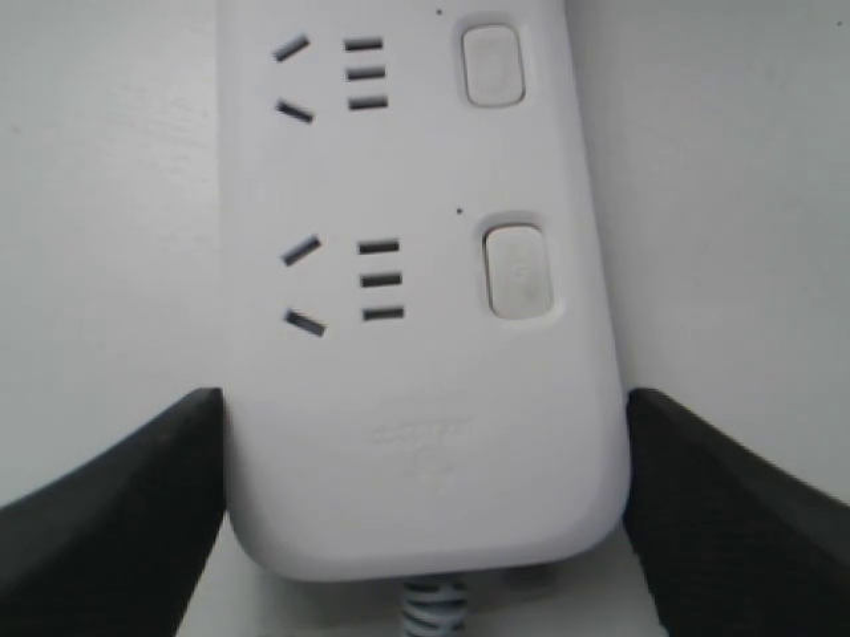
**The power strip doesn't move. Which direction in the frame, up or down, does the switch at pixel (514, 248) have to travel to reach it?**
down

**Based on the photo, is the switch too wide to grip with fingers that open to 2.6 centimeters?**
No.

